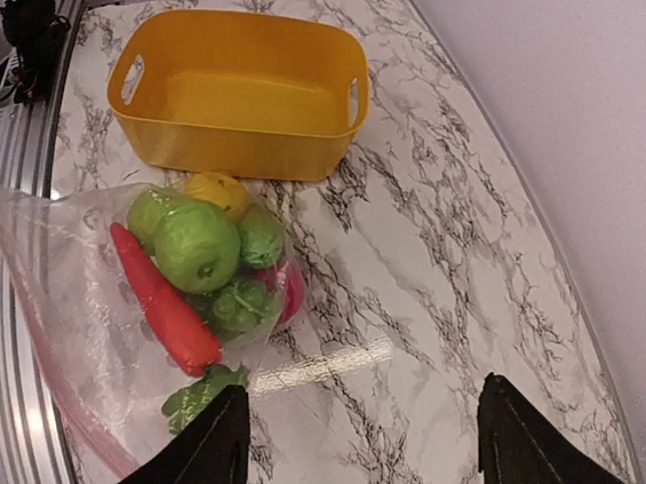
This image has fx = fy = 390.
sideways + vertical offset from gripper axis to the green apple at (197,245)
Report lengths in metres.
Left 0.119 metres / down 0.060 metres.
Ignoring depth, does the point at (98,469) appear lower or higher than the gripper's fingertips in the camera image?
Lower.
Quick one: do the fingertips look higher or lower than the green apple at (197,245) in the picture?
Lower.
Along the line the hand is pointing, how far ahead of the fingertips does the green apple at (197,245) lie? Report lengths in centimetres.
17.6 centimetres.
